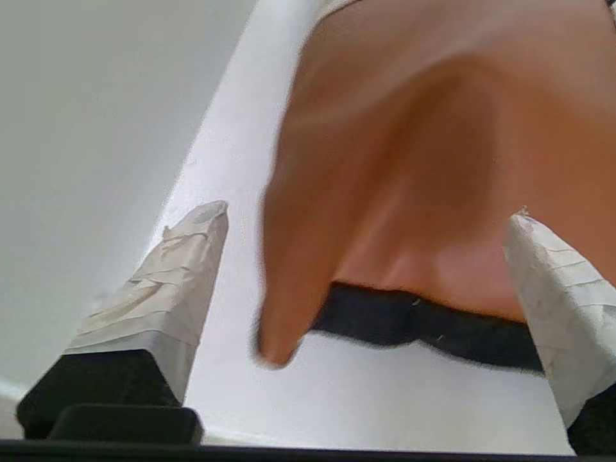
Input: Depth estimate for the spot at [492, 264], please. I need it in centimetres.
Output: 18.0 cm
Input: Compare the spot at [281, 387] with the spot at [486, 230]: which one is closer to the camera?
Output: the spot at [486, 230]
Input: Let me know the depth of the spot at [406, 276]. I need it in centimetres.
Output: 18.7 cm
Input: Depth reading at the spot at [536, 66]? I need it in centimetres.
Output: 19.6 cm
